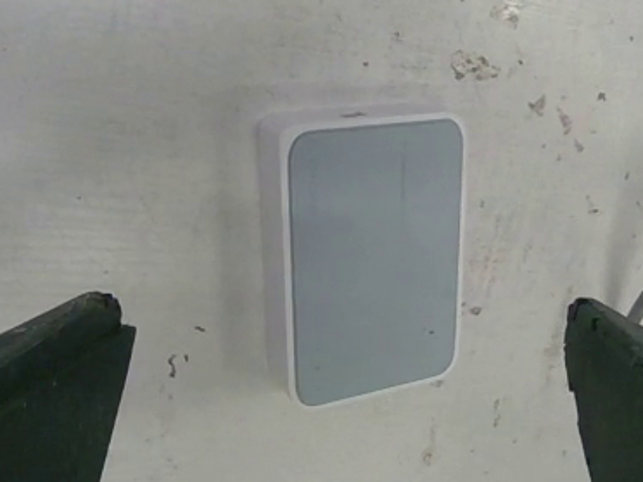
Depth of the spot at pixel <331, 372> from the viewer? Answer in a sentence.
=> As far as I can tell, the spot at pixel <331, 372> is 0.266 m from the camera.
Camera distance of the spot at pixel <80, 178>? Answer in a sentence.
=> The spot at pixel <80, 178> has a depth from the camera of 0.236 m.
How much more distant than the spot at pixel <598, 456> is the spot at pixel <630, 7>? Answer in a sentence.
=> Compared with the spot at pixel <598, 456>, the spot at pixel <630, 7> is farther from the lens by 0.172 m.
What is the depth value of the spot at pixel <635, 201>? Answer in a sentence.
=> The z-distance from the camera to the spot at pixel <635, 201> is 0.328 m.
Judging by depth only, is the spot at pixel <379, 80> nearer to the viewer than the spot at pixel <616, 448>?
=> No.
